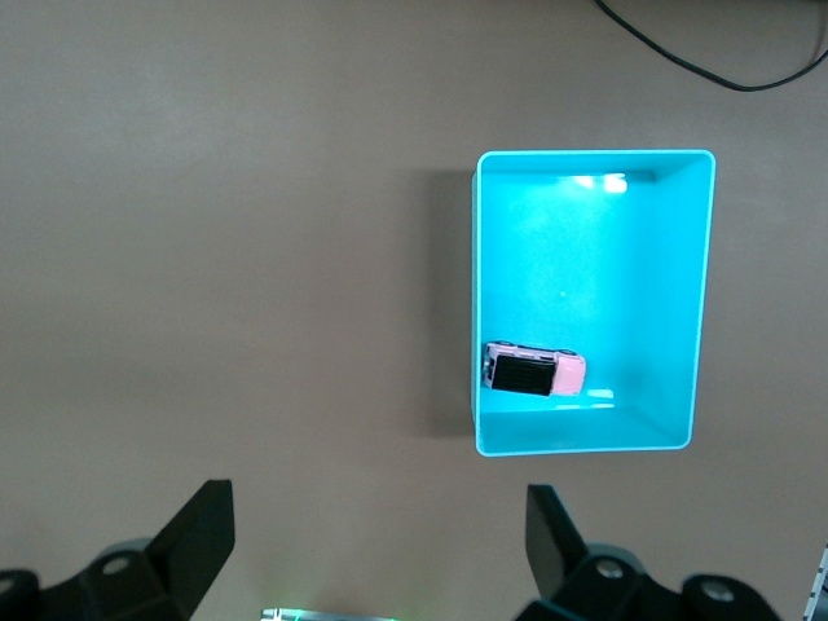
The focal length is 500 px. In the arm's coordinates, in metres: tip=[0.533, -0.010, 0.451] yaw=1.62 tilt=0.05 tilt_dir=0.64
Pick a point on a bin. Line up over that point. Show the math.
Bin: at (699, 299)
Where the gripper would land: (394, 304)
Gap right in the image ≈ 0.302 m
Gap up in the image ≈ 0.017 m
Image right, in the arm's axes = (cos(yaw), sin(yaw)) = (cos(1.62), sin(1.62)) = (-0.049, 0.999)
Image up, in the arm's axes = (-sin(yaw), cos(yaw)) = (-0.999, -0.049)
Move = gap right · image right + gap up · image up = 0.302 · (-0.049, 0.999) + 0.017 · (-0.999, -0.049) = (-0.032, 0.301) m
Goal = tip + move = (0.533, -0.010) + (-0.032, 0.301) = (0.501, 0.291) m
Length of the move = √((-0.032)² + 0.301²) = 0.303 m
Lined up before the move (within 0.02 m)? 0.303 ≥ 0.02, so no
